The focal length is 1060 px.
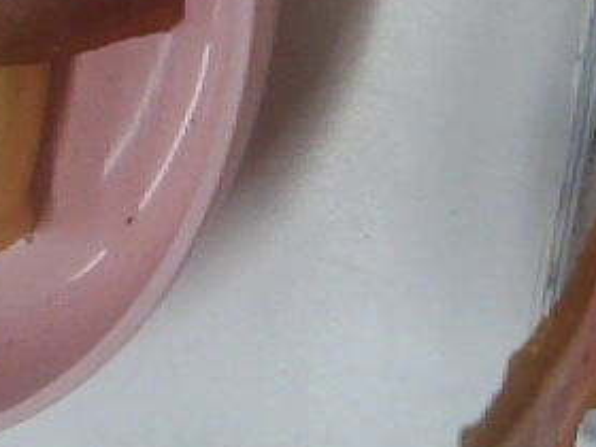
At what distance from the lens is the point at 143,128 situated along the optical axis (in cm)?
19.8

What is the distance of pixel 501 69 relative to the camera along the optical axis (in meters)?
0.179

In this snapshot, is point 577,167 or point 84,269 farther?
point 84,269

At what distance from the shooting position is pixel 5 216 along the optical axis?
0.658 ft

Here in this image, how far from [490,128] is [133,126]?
0.065m

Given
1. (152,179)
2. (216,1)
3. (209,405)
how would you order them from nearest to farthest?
(216,1) < (152,179) < (209,405)

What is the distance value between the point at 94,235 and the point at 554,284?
0.087 meters

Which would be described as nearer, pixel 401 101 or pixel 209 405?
pixel 401 101

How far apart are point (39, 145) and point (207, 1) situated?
45mm

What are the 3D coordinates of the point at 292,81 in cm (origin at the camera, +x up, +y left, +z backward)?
(2.5, 0.1, -19.2)

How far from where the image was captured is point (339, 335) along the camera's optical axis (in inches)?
8.08

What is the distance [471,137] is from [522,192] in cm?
1.3

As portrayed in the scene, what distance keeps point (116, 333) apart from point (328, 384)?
0.161 feet

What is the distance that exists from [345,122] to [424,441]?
6.5 centimetres

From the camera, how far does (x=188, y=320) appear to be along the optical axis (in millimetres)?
215

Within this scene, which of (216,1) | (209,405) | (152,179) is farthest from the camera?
(209,405)

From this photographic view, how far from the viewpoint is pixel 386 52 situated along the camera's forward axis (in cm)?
18.5

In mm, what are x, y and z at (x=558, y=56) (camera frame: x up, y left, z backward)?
(28, -43, -175)

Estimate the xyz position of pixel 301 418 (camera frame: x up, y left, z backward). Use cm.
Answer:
(-3.9, -0.1, -21.4)

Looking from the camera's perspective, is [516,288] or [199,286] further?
[199,286]

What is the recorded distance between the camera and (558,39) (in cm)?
17.5

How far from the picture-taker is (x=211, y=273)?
0.688ft

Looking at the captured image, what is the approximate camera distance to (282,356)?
21.1 cm
